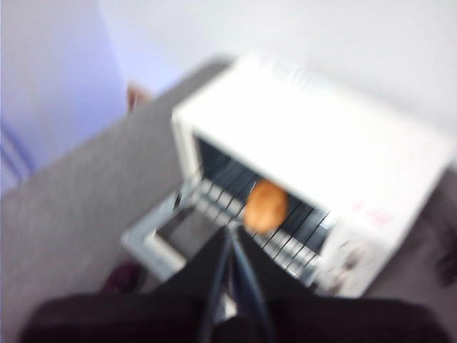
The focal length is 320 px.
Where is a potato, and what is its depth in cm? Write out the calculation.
Pixel: (265, 205)
Opposite edges: (246, 201), (286, 214)
Span in the image = sqrt((286 - 246)^2 + (214 - 201)^2) = 42 px
True span: about 6.3 cm
Depth = focal length * true span / span in the image = 320 * 6.3 / 42 = 48.0 cm
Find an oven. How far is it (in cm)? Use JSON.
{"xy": [321, 157], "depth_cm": 43.8}
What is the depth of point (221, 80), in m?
0.558
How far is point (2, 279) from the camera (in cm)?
54.7
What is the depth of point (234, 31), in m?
0.842
